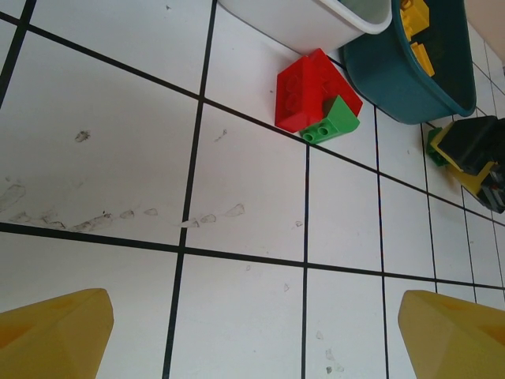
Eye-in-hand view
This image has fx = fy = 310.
> Is the end effector offset to the right relative to the red lego @ (298,103)? Reply YES or NO.
NO
> State whether the white tub @ (305,25) appears to the right or left of the fingertips in the image.
right
> How should the green wedge brick @ (341,121) be displaced, using the camera's left/right, up/down and forward/back directions, so that it sits where the red lego @ (298,103) is?
left 3.6 centimetres, then up 1.0 centimetres, then back 1.6 centimetres
> Going by the picture alone, is the white tub @ (305,25) up or down from the red lego @ (298,103)? One word.
up
> moving the gripper 10 centimetres forward: do the fingertips end up past the white tub @ (305,25)? Reply YES or NO.
NO
